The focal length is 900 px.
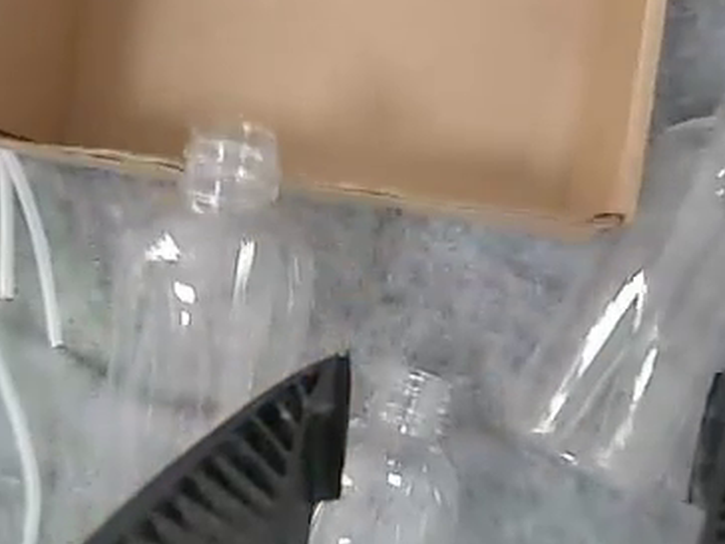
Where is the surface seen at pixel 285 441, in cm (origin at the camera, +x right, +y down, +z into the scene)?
(-1.0, 2.1, 11.6)

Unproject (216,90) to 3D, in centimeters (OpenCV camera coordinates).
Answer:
(-4.4, -5.4, 27.4)

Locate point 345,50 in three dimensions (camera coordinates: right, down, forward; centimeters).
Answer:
(-0.5, -6.7, 27.1)

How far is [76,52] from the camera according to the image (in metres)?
0.278

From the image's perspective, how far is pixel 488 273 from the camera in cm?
25.2

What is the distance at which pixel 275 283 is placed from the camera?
256 mm

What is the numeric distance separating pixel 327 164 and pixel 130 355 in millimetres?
78

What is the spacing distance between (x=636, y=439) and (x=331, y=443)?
15.1 cm

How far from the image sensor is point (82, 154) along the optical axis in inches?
9.65

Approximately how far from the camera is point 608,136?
23.0 centimetres

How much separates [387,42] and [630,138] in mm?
89

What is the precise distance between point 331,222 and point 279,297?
2.6cm

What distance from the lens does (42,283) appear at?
0.890 feet

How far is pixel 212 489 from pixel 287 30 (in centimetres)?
19.4

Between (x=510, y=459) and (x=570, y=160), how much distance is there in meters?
0.088

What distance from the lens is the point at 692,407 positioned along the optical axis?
24.5 cm

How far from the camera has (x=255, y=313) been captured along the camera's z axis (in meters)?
0.257

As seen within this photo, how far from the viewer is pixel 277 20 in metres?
0.274
